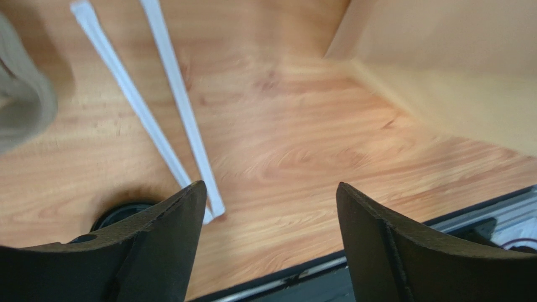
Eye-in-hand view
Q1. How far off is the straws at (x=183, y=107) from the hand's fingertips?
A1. approx 16.1 cm

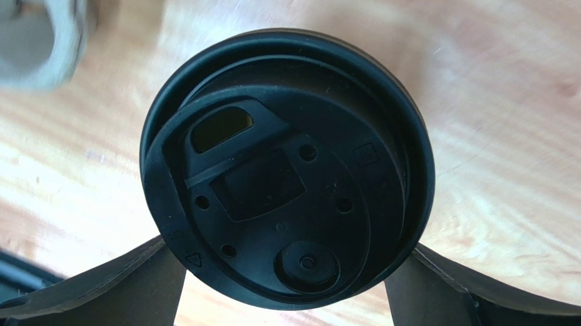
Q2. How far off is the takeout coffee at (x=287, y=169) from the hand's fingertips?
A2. approx 6.3 cm

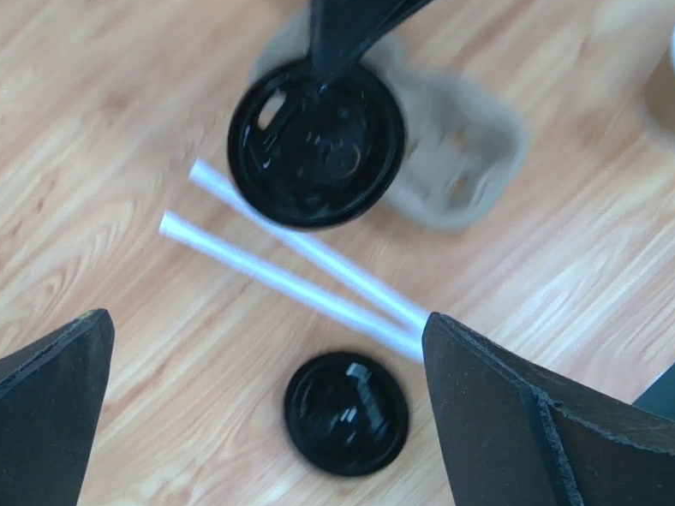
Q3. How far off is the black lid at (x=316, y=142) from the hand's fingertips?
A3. approx 14.3 cm

